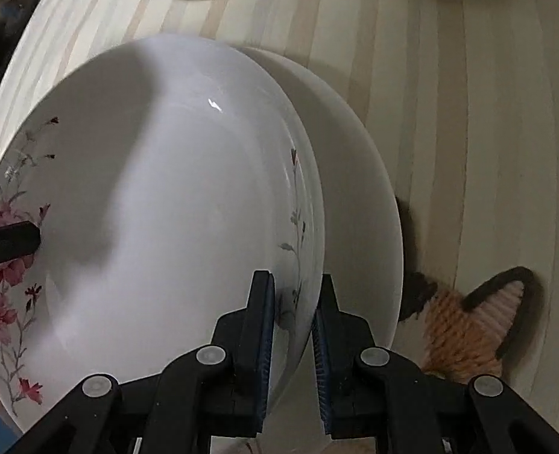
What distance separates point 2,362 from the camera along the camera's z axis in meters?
0.146

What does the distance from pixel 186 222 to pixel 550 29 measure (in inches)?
8.58

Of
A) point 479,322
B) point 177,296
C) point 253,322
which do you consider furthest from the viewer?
point 177,296

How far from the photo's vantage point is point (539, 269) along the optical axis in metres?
0.134

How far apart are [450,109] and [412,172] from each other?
0.123 feet

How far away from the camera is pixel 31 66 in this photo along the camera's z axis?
0.303 meters

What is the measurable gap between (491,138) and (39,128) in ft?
0.743

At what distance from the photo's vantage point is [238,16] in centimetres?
21.1

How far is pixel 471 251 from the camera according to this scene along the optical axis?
14.6 cm

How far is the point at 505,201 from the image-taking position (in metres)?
0.144

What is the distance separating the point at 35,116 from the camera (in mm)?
158

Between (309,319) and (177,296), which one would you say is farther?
(177,296)

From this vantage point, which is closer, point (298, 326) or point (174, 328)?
point (298, 326)

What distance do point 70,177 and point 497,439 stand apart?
20.7 cm

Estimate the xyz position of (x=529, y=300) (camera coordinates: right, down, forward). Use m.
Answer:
(0.108, 0.035, 0.134)

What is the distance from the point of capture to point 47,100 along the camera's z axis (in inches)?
6.14

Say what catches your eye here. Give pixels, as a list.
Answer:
- plain white plate (365, 213)

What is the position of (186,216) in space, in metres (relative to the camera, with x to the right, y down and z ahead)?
(-0.042, -0.004, 0.163)
